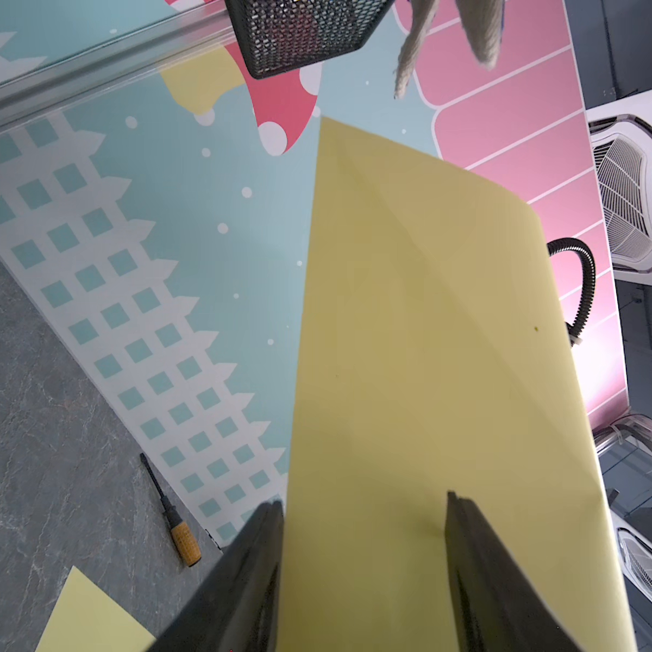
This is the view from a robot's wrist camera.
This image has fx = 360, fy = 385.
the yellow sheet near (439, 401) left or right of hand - right
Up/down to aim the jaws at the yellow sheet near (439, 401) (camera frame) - up
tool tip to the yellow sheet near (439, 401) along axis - 26 mm
